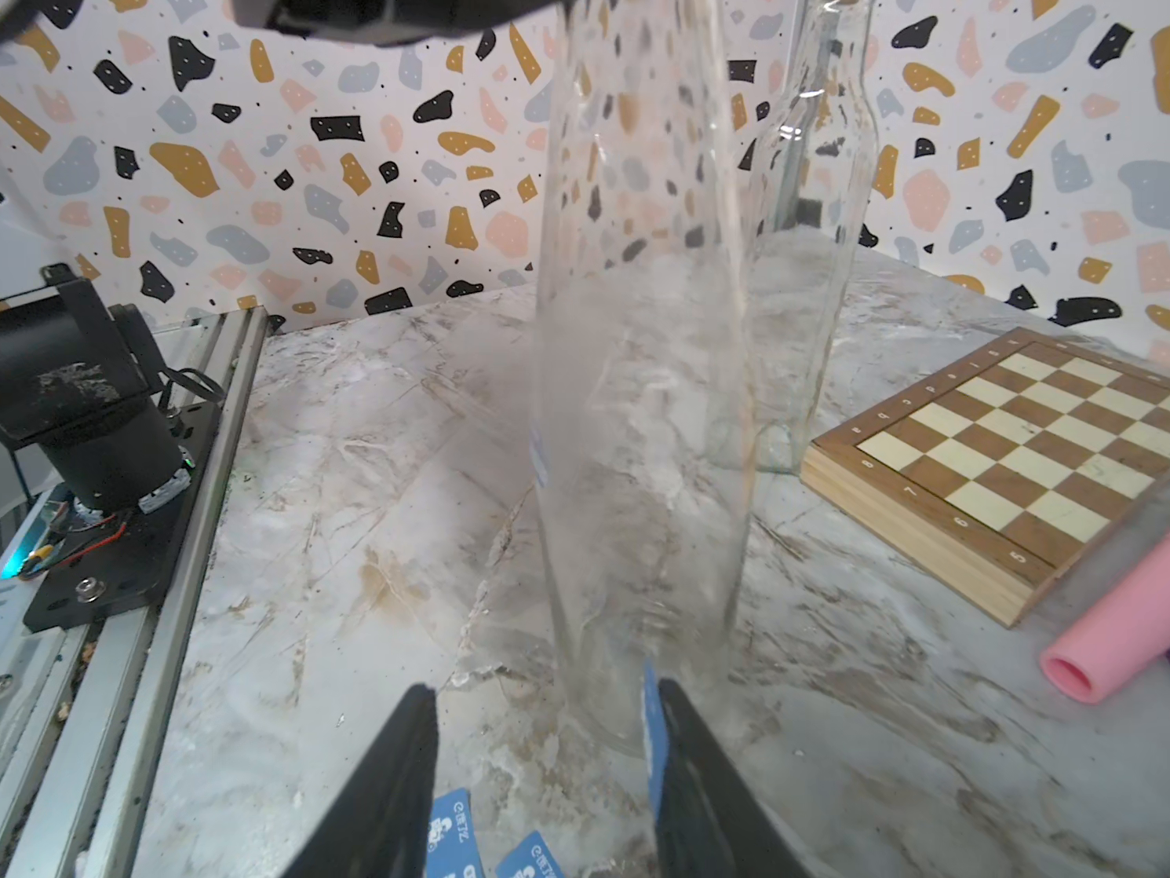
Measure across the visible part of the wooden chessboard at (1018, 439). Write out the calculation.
Real span ≈ 13.4 cm
Opposite edges: (948, 367), (1108, 531)
Span in pixels = √((1108 - 948)² + (531 - 367)²) = 229 px
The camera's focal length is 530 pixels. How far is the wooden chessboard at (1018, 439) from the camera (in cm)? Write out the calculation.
Depth = focal length × real span / span in pixels = 530 × 13.4 / 229 = 31.0 cm
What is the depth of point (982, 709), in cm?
22.6
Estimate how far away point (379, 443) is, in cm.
40.8
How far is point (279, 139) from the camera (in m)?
0.57
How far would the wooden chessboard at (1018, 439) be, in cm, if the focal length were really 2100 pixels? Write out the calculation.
Depth = focal length × real span / span in pixels = 2100 × 13.4 / 229 = 122.9 cm
